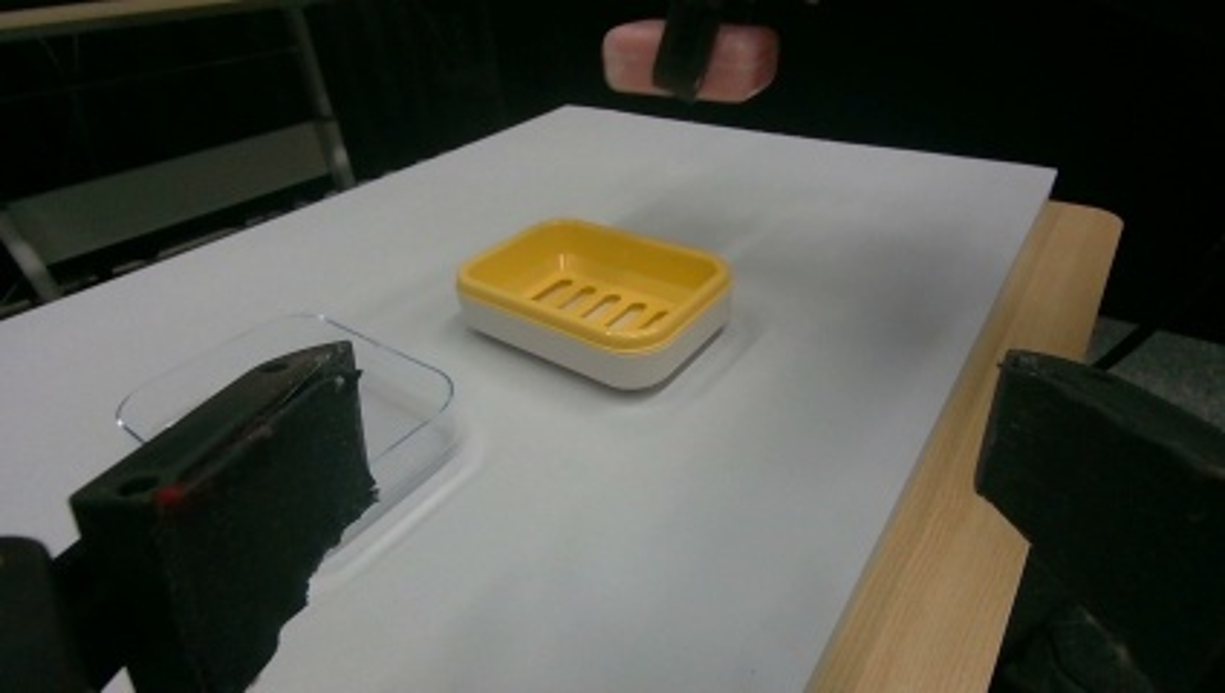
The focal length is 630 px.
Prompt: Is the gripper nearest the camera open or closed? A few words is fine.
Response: Open, jaws wide apart

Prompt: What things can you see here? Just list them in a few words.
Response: Yellow and white soap dish, clear plastic lid or tray, pink bar, white-topped table, black gripper jaws

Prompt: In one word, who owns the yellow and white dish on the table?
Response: Unknown

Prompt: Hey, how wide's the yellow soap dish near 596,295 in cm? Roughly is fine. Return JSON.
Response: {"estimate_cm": 14}

